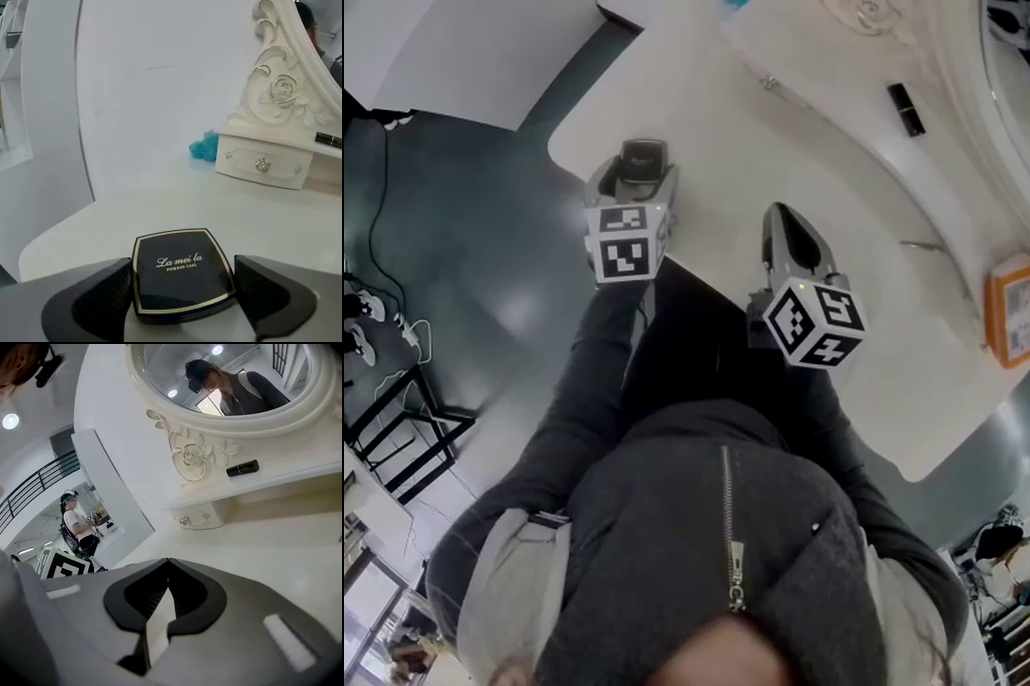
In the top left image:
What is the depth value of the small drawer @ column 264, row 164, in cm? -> The depth is 22.8 cm.
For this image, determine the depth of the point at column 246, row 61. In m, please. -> That's 0.298 m.
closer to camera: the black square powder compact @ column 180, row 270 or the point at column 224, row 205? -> It looks like the black square powder compact @ column 180, row 270 is nearer.
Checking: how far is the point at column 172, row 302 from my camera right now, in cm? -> Depth: 6.6 cm.
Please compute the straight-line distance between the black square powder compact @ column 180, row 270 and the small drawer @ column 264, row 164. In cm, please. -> About 22.6 cm, straight-line.
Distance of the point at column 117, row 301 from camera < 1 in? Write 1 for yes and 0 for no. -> 0
